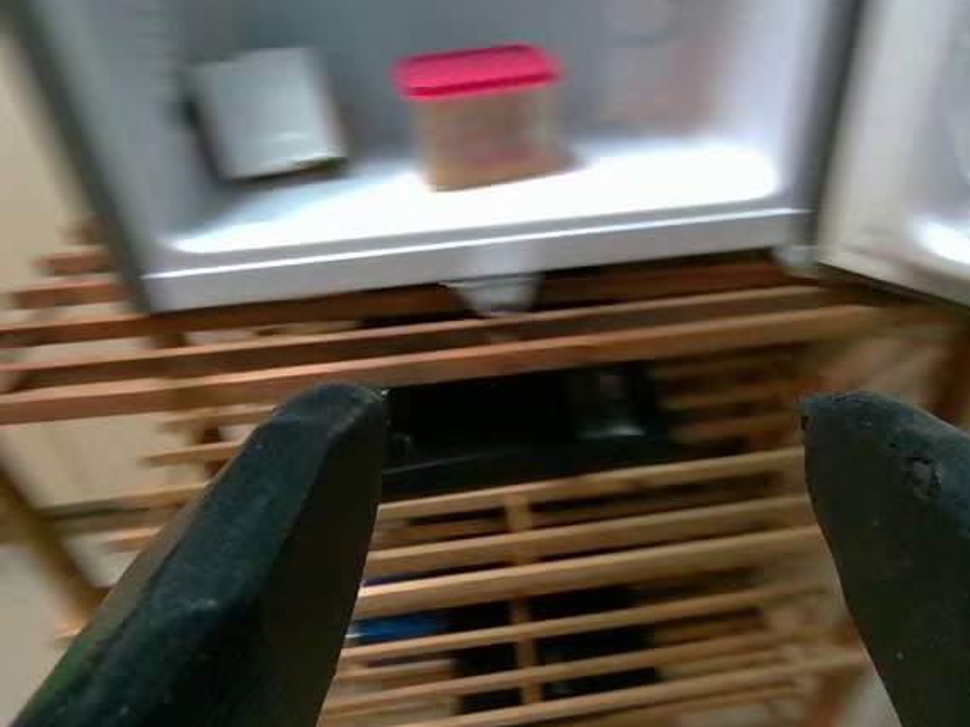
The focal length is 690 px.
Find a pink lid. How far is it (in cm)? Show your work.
Location: (456, 74)
Endpoints: (396, 81), (554, 61)
Apparent size = √((554 - 396)² + (81 - 61)²) = 159 px
Physical size ≈ 9.9 cm
Distance = focal length × physical size / apparent size = 690 × 9.9 / 159 = 43.0 cm
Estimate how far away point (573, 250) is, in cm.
41.5
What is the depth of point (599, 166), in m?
0.478
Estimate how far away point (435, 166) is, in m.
0.437
